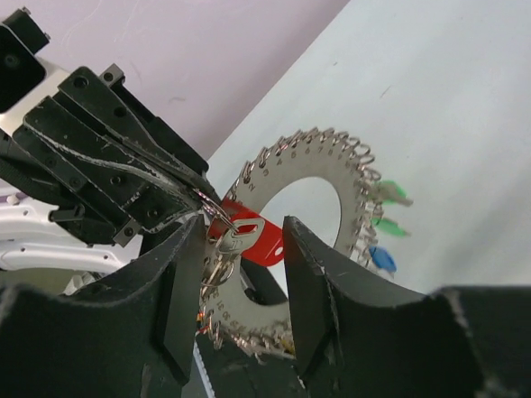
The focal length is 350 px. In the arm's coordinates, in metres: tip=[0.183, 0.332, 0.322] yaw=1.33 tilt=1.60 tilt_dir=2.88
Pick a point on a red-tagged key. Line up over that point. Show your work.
Red-tagged key: pixel (265, 253)
Where the gripper would land: (448, 367)
Gap right in the picture ~ -0.014 m
Gap up in the picture ~ 0.006 m
Picture right, in the arm's axes = (cos(yaw), sin(yaw)) = (cos(1.33), sin(1.33)) = (0.238, 0.971)
Picture up, in the arm's axes = (-sin(yaw), cos(yaw)) = (-0.971, 0.238)
Move = gap right * picture right + gap up * picture up = -0.014 * (0.238, 0.971) + 0.006 * (-0.971, 0.238) = (-0.009, -0.012) m
Goal = tip + move = (0.183, 0.332) + (-0.009, -0.012) = (0.174, 0.320) m
Distance to move = sqrt((-0.009)**2 + (-0.012)**2) = 0.015 m
Lined up before moving (within 0.02 m)? 0.015 < 0.02, so yes
